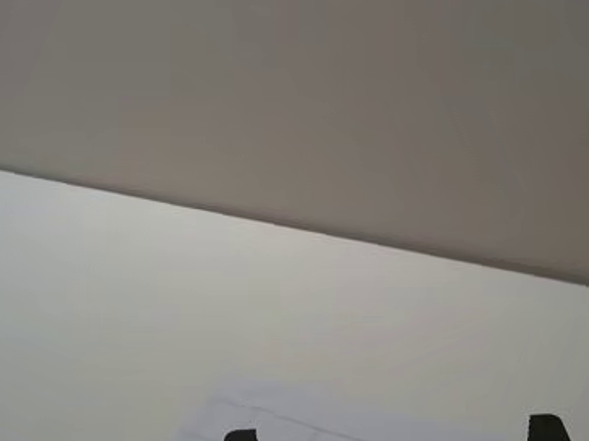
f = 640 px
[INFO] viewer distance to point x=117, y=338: 0.502 meters
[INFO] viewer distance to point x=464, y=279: 0.488 meters
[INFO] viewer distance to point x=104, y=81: 0.623 meters
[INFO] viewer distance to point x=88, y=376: 0.473 meters
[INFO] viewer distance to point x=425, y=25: 0.430 meters
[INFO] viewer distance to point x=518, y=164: 0.445 meters
